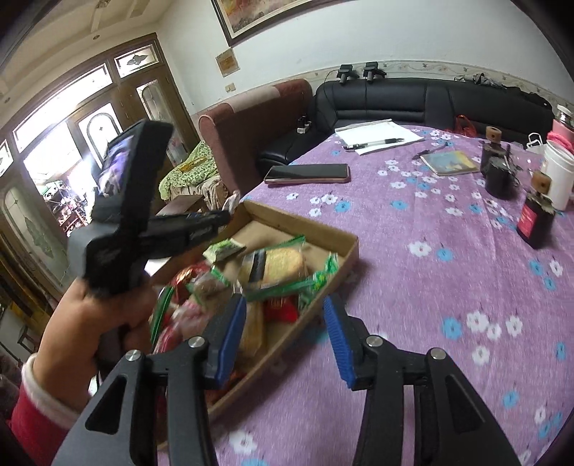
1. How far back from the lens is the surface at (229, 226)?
33.8 cm from the camera.
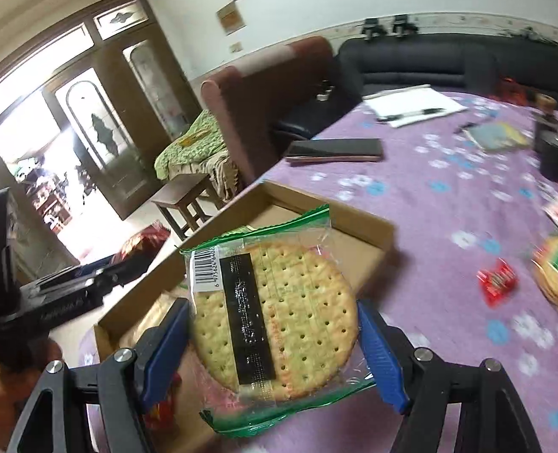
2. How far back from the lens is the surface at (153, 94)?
259.2 cm from the camera.
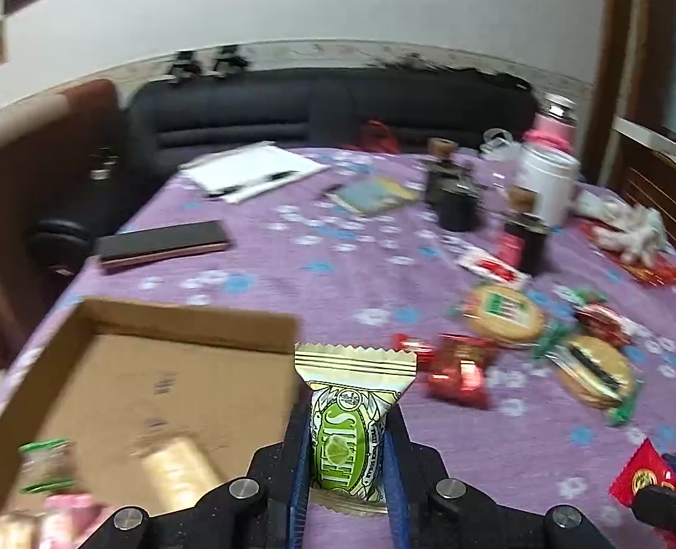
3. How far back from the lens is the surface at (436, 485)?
7.5 cm from the camera.
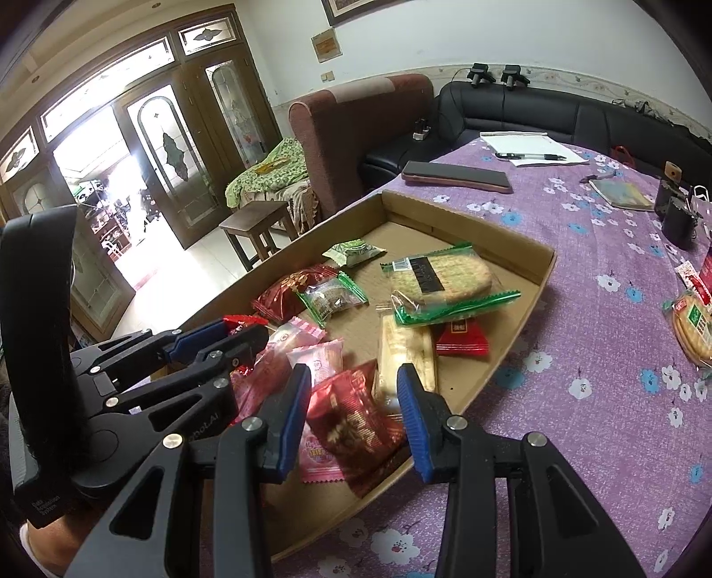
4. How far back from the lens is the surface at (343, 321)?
21.9 cm from the camera.
